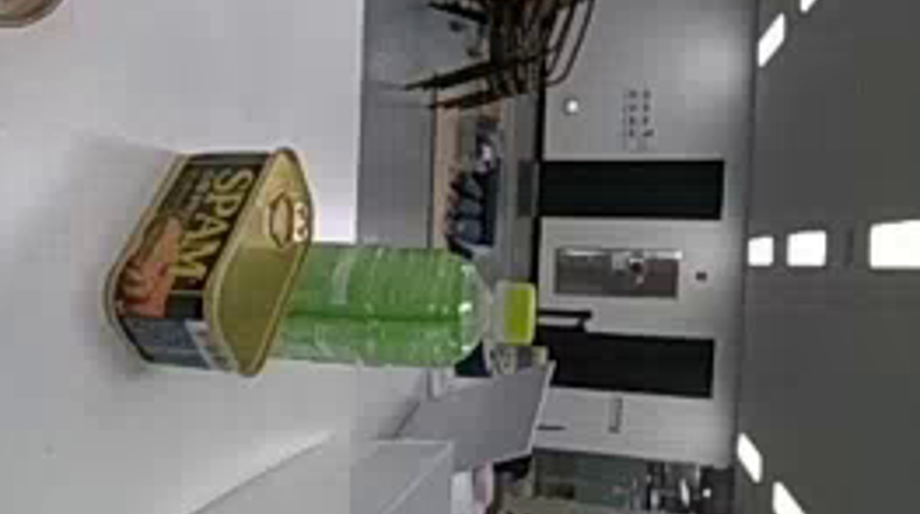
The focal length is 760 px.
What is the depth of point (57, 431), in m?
0.27
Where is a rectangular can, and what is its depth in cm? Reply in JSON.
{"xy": [201, 281], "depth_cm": 28.2}
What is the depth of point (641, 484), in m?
7.80
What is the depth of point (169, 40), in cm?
32.5
